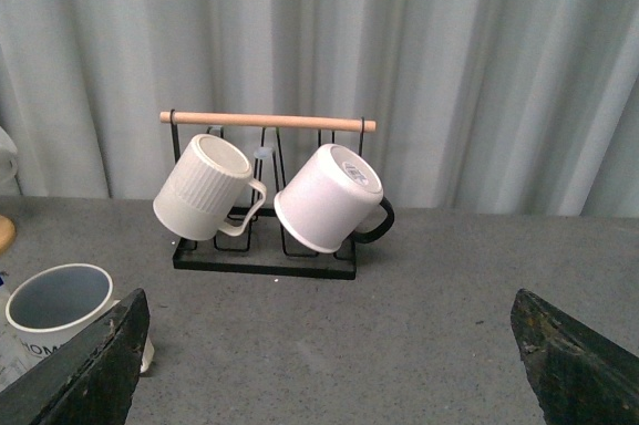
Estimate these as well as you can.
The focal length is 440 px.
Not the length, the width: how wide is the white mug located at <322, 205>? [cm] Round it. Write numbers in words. eleven centimetres
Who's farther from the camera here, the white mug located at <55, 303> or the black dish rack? the black dish rack
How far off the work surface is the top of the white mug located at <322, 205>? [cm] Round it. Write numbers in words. sixteen centimetres
